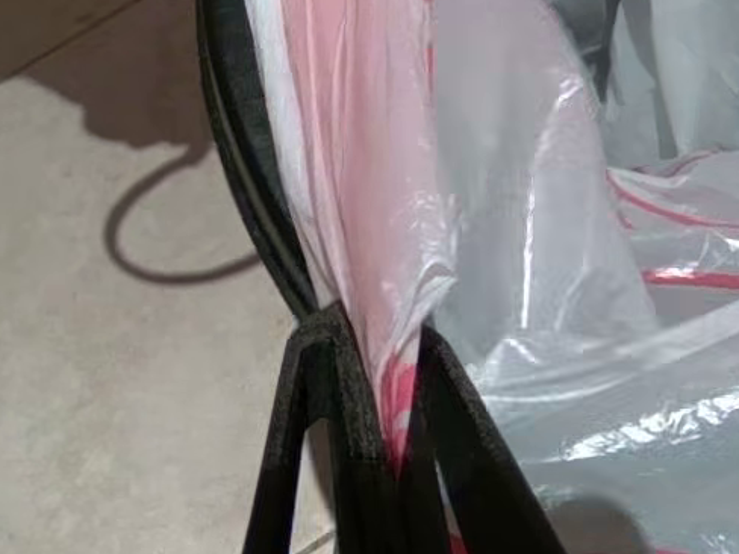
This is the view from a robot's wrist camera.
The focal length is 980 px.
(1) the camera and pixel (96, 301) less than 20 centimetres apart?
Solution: No
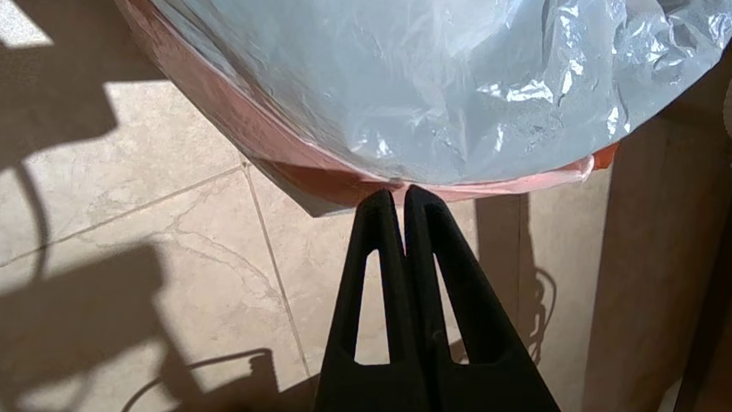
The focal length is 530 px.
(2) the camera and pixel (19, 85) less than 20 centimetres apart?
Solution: No
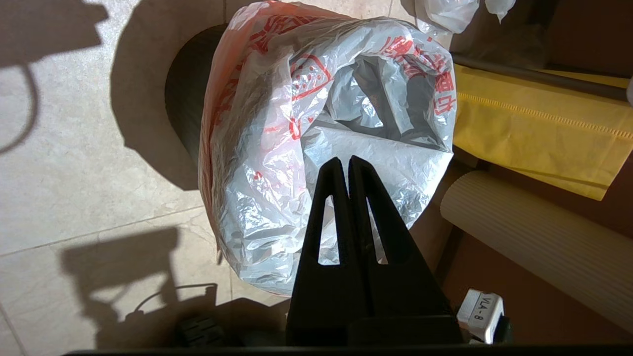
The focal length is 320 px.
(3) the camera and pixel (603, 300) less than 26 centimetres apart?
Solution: No
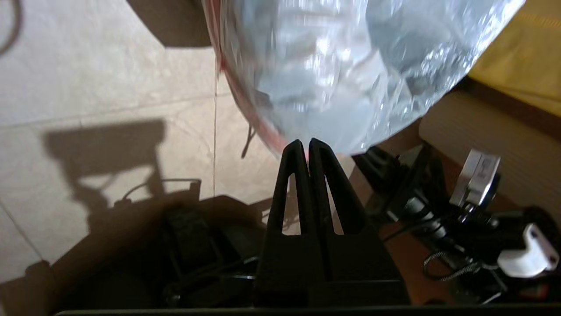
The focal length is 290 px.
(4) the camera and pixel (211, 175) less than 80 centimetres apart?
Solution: Yes
